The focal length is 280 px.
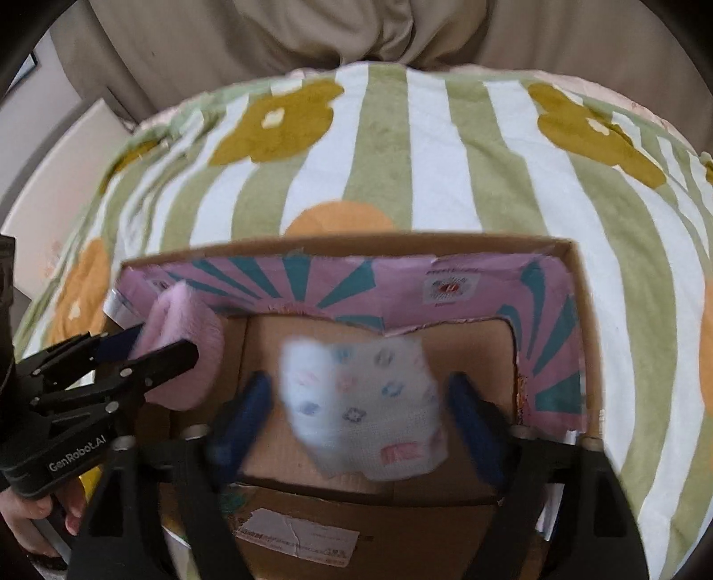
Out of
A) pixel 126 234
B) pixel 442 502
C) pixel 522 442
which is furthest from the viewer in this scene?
pixel 126 234

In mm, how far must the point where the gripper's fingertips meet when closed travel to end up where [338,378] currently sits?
40

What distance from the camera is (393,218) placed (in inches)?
9.89

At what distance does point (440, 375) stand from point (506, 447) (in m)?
0.121

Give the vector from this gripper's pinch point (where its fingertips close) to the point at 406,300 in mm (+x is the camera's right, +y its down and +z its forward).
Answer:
(27, -39, 27)

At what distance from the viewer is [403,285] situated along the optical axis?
14.2cm

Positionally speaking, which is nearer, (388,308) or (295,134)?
(388,308)

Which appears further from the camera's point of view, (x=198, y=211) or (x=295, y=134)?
(x=295, y=134)

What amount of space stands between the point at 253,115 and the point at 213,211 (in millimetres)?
280

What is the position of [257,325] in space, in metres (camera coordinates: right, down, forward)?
(-0.086, 0.018, 0.225)

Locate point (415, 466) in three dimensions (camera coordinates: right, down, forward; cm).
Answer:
(2.1, 5.9, 8.6)

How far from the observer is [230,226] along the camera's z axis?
29.2 cm

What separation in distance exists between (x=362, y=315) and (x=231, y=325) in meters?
0.129

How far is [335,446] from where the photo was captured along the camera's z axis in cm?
8.9

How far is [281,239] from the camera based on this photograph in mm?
131

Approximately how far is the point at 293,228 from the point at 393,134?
0.189 m

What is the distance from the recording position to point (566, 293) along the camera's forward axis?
10.0 cm

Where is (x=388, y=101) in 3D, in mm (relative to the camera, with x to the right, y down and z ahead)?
(50, -324, 348)

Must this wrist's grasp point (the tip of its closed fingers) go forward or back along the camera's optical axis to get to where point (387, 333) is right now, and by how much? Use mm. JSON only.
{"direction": "forward", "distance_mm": 66}

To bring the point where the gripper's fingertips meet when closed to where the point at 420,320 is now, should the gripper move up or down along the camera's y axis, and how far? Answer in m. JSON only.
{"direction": "up", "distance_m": 0.026}

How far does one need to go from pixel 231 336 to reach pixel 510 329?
0.231m

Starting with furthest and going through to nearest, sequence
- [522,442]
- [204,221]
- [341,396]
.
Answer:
[204,221] > [341,396] > [522,442]

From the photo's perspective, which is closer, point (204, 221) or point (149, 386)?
point (149, 386)

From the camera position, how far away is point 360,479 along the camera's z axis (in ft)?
0.551

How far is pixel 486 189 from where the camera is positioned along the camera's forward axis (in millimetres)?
248

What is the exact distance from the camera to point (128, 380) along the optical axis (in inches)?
3.54

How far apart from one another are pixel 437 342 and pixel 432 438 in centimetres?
10.7
